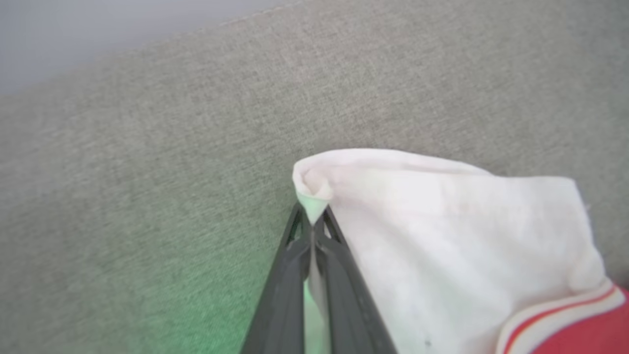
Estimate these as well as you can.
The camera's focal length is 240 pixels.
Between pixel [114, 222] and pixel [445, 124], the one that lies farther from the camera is pixel [445, 124].
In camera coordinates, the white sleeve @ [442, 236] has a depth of 11 cm.
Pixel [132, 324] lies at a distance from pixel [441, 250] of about 13 cm.
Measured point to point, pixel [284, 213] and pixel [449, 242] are 7 cm apart.
